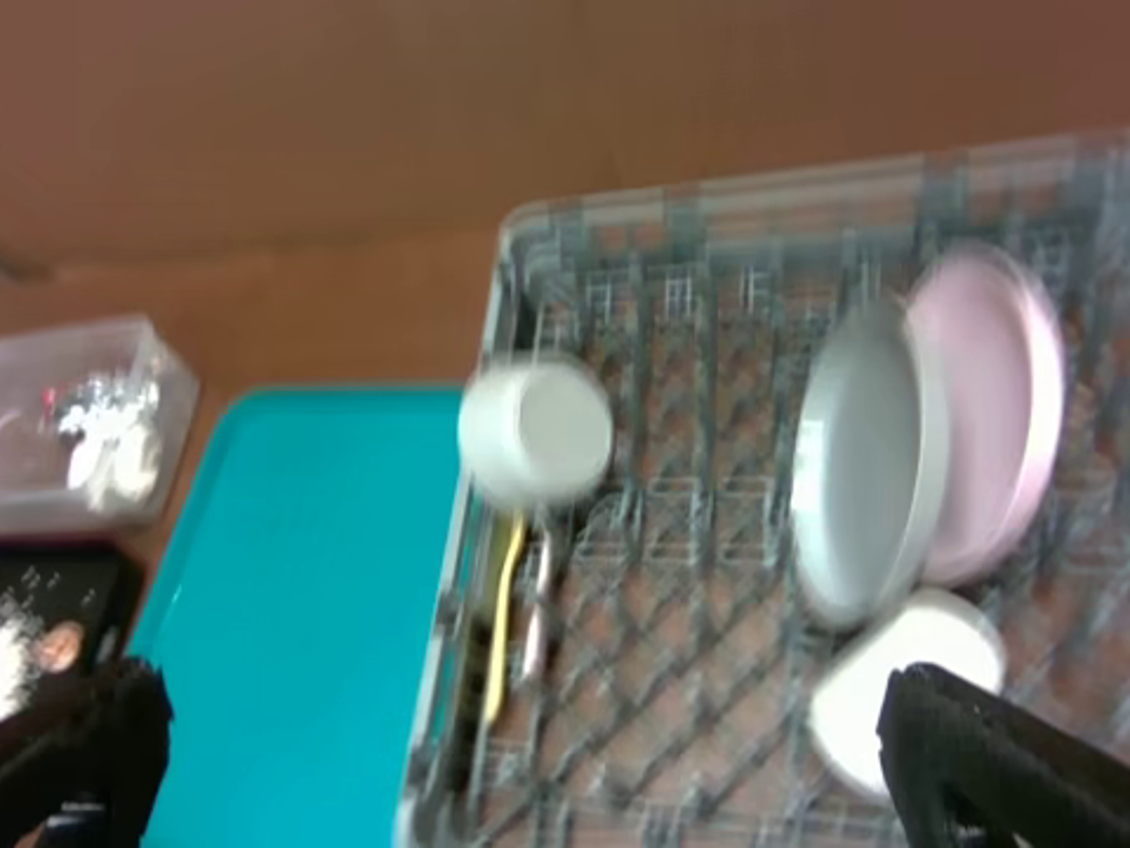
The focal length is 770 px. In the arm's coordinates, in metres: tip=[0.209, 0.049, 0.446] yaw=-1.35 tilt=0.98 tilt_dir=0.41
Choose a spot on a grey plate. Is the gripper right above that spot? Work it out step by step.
Grey plate: at (872, 434)
Spot straight below the gripper: (714, 833)
Offset right in the image ≈ 0.122 m
Offset up in the image ≈ 0.211 m
Image right, in the arm's axes = (cos(yaw), sin(yaw)) = (cos(-1.35), sin(-1.35)) = (0.219, -0.976)
Image up, in the arm's axes = (-sin(yaw), cos(yaw)) = (0.976, 0.219)
Move = offset right · image right + offset up · image up = 0.122 · (0.219, -0.976) + 0.211 · (0.976, 0.219) = (0.233, -0.073) m
Target = tip + move = (0.209, 0.049) + (0.233, -0.073) = (0.442, -0.024) m
Distance to move = √(0.233² + (-0.073)²) = 0.244 m
Lined up (within 0.02 m)? 0.244 ≥ 0.02, so no
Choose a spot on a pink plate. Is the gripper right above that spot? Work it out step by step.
Pink plate: at (982, 314)
Spot straight below the gripper: (714, 833)
Offset right in the image ≈ 0.185 m
Offset up in the image ≈ 0.255 m
Image right, in the arm's axes = (cos(yaw), sin(yaw)) = (cos(-1.35), sin(-1.35)) = (0.219, -0.976)
Image up, in the arm's axes = (-sin(yaw), cos(yaw)) = (0.976, 0.219)
Move = offset right · image right + offset up · image up = 0.185 · (0.219, -0.976) + 0.255 · (0.976, 0.219) = (0.289, -0.125) m
Target = tip + move = (0.209, 0.049) + (0.289, -0.125) = (0.498, -0.076) m
Distance to move = √(0.289² + (-0.125)²) = 0.315 m
Lined up (within 0.02 m)? 0.315 ≥ 0.02, so no
